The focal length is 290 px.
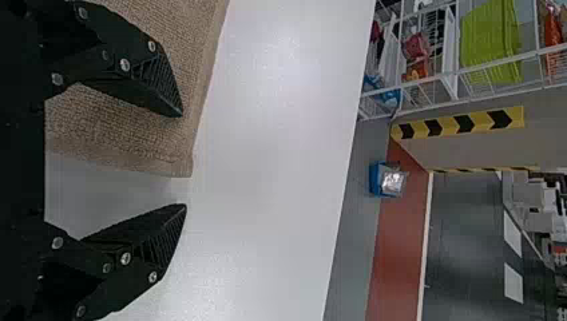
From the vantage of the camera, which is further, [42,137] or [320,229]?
[320,229]

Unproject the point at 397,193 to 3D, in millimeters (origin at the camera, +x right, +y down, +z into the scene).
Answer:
(745, 231, 1965)

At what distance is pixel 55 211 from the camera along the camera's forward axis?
15.0 centimetres

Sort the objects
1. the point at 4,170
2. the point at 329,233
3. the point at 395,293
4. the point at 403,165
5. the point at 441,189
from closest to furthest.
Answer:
the point at 4,170, the point at 329,233, the point at 395,293, the point at 403,165, the point at 441,189

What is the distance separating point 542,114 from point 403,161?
922 mm

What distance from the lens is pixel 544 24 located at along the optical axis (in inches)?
44.10

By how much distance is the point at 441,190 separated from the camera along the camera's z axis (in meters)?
2.999

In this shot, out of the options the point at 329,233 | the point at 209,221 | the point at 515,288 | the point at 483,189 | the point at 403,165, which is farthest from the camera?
the point at 515,288

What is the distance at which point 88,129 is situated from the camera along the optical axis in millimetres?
159

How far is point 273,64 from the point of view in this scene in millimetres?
267

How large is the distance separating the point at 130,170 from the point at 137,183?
0.040ft

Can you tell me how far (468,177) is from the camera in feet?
12.374

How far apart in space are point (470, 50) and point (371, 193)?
101.1 centimetres

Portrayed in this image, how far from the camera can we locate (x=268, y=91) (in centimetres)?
26.0

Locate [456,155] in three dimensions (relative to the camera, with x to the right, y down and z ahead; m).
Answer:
(1.332, -0.027, 2.277)

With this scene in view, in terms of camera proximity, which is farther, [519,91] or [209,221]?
[519,91]

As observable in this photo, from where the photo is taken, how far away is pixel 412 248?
2.379 meters

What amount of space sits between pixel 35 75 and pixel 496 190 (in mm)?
6177

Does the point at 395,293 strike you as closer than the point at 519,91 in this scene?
No

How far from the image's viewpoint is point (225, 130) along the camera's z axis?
0.742 ft

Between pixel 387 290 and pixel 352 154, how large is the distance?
40.26 inches

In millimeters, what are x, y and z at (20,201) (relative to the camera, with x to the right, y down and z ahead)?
(-85, 13, 91)

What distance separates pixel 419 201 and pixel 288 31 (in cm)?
257.5
